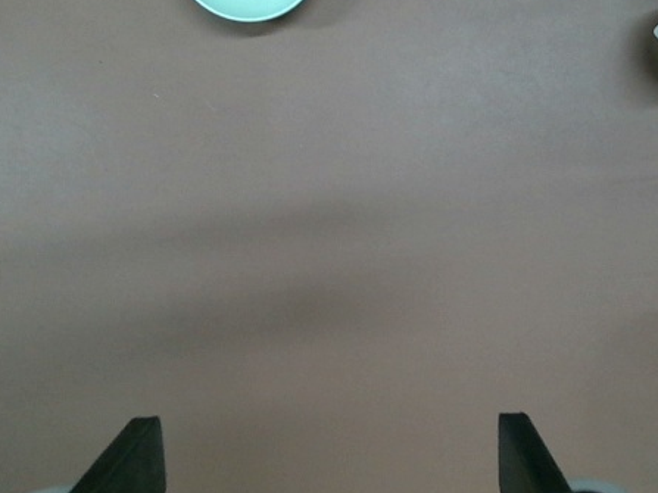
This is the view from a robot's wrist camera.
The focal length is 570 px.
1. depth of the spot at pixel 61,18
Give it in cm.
About 55.9 centimetres
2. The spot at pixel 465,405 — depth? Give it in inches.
About 23.2 inches
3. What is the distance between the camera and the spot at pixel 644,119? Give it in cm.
About 51.5 centimetres
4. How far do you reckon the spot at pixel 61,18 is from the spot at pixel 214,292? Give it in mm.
About 307 millimetres
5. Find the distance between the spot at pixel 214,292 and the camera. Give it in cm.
About 59.5 centimetres
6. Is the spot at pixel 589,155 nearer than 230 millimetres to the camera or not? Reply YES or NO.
NO
